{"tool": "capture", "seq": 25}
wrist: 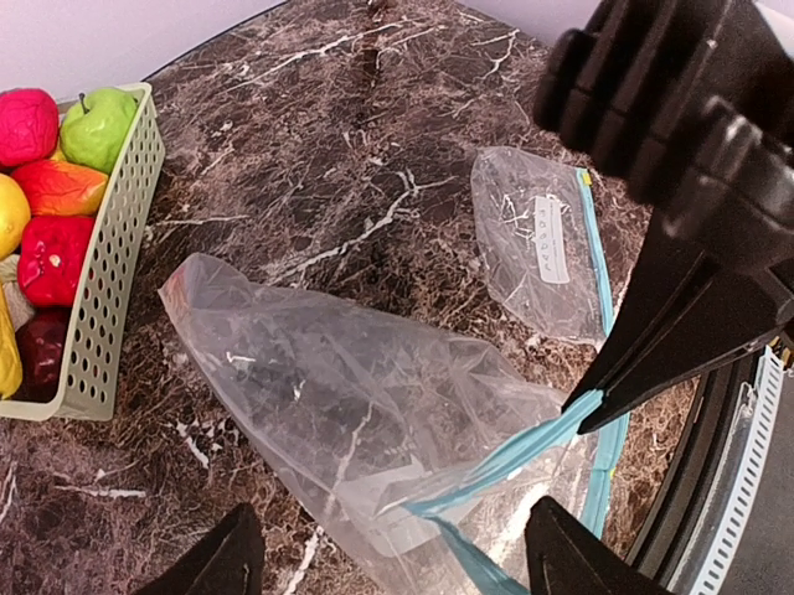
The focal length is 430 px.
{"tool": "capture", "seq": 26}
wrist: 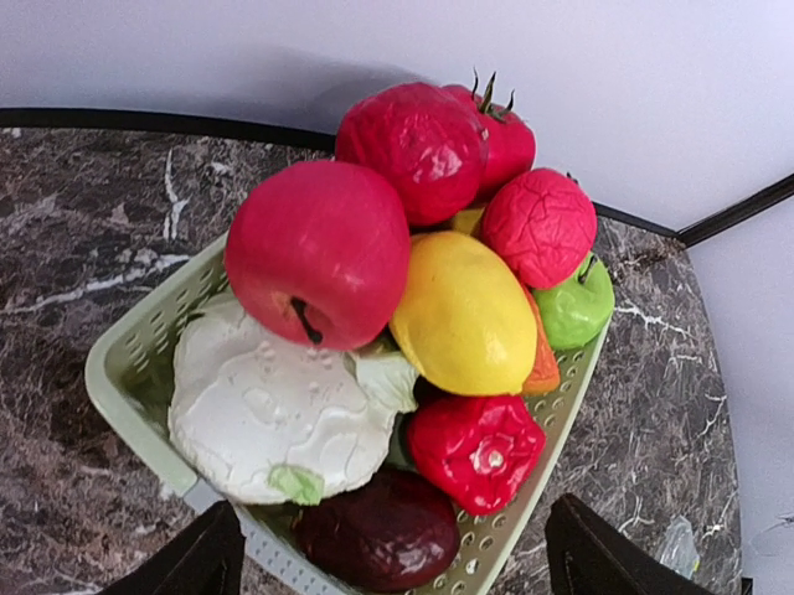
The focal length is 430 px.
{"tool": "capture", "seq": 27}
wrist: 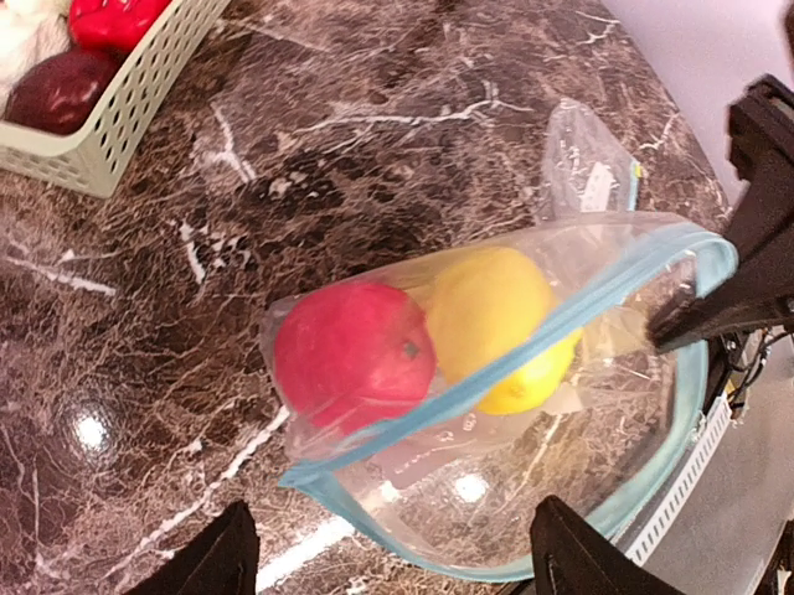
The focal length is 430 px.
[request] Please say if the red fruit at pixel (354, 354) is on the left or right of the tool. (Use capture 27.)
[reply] Left
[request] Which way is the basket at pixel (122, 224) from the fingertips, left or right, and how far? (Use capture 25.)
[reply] 21.1 centimetres to the left
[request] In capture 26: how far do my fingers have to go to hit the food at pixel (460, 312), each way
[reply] 2.7 centimetres to the right, 1.1 centimetres up, 9.6 centimetres forward
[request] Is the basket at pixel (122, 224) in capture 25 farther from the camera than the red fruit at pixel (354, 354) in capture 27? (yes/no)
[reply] Yes
